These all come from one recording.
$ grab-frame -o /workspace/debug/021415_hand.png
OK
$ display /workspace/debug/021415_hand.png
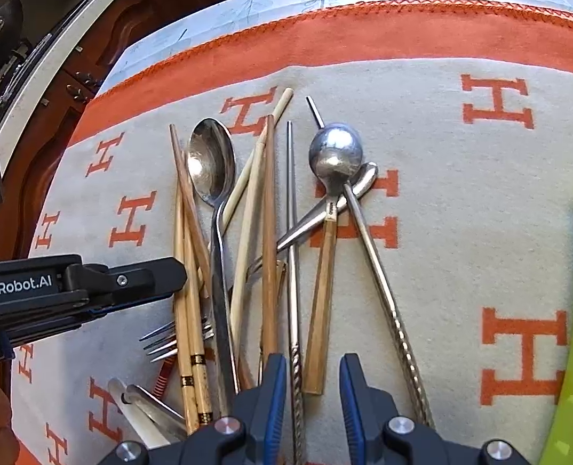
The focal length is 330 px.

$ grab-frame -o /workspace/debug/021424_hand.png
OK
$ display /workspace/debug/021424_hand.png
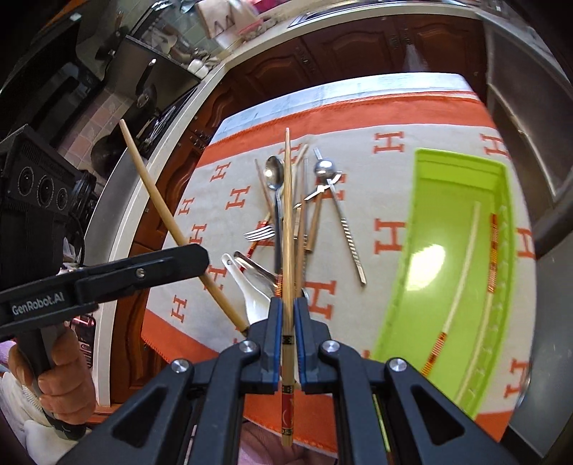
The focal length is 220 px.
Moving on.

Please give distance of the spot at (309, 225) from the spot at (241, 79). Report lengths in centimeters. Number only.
88.1
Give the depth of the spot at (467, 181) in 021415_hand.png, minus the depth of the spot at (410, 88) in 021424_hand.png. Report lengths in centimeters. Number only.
-13.6
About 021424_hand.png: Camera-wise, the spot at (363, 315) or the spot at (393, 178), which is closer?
spot at (363, 315)
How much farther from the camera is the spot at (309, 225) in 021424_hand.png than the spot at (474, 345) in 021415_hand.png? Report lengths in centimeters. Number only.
16.3
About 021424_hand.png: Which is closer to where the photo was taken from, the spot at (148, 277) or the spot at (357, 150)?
spot at (148, 277)
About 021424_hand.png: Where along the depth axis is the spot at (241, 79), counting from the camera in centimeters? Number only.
74.4
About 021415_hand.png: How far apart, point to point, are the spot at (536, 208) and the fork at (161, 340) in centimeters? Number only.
21.0
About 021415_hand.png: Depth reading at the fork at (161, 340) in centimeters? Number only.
16.3
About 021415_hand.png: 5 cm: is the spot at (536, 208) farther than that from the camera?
yes
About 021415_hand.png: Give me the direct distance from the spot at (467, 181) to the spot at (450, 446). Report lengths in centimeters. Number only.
12.9
